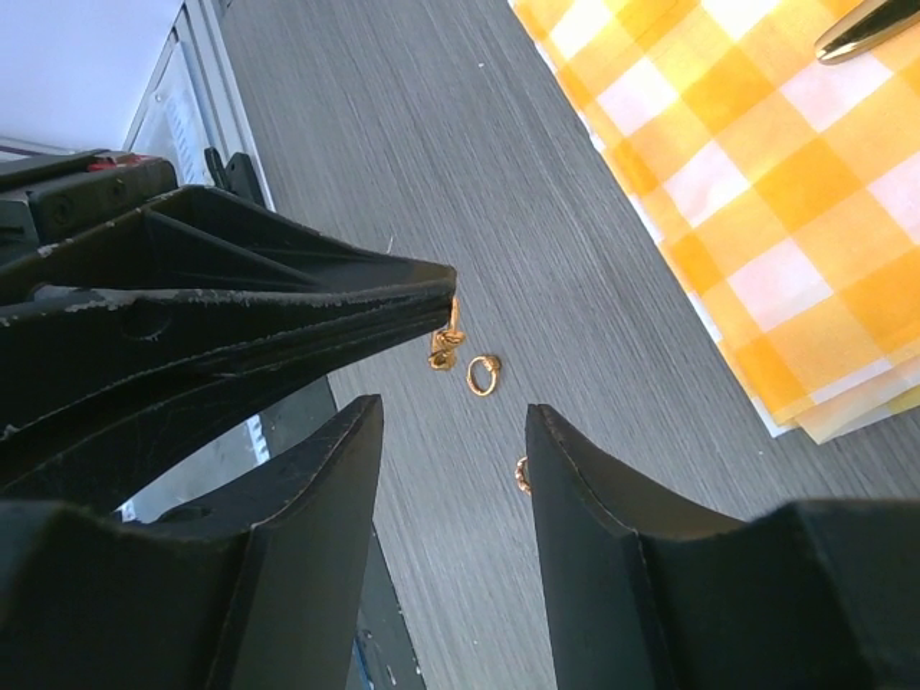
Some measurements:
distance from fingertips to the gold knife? 189 millimeters
